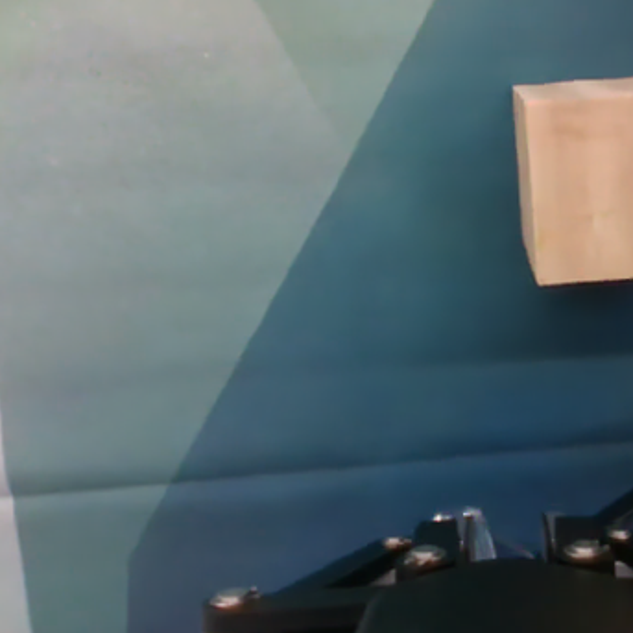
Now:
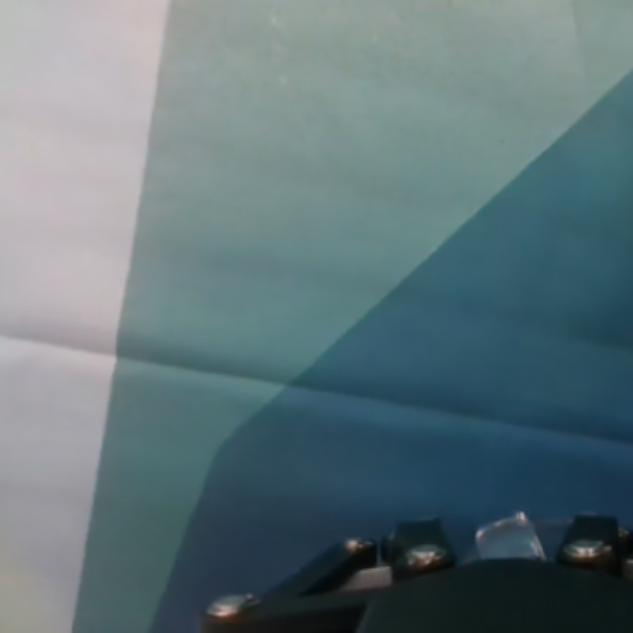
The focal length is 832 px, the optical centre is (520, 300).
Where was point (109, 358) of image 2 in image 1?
[6, 500]
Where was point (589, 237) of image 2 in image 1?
[392, 270]
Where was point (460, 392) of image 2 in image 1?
[328, 445]
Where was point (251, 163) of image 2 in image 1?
[73, 287]
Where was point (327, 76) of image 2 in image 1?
[112, 194]
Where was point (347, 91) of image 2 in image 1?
[134, 202]
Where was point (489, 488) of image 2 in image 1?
[389, 529]
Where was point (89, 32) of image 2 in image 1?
out of view
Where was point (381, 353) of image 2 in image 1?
[244, 428]
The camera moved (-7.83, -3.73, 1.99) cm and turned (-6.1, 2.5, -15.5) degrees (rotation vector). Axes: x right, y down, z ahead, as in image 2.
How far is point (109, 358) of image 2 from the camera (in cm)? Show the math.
Same point in image 1: (6, 500)
Lens distortion: small
Without the rotation = (6, 500) rotated by (6.1, -2.5, 15.5) degrees = (-63, 263)
Parallax in x = -63 - 109 = -172 px
Pixels from centre = -63 - 520 = -583 px
Depth = (focal length * move right - pixels from centre * move ahead) / parallax = (832 * (-7.83) - (-583) * 1.99) / (-172) = (-6514.56 - (-1160.17)) / (-172) = -5354.39 / (-172) = 31.1 cm
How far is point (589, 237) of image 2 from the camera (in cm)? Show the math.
Same point in image 1: (392, 270)
Lens distortion: small
Without the rotation = (392, 270) rotated by (6.1, -2.5, 15.5) degrees = (378, 142)
Parallax in x = 378 - 589 = -211 px
Pixels from centre = 378 - 520 = -142 px
Depth = (focal length * move right - pixels from centre * move ahead) / parallax = (832 * (-7.83) - (-142) * 1.99) / (-211) = (-6514.56 - (-282.58)) / (-211) = -6231.98 / (-211) = 29.5 cm
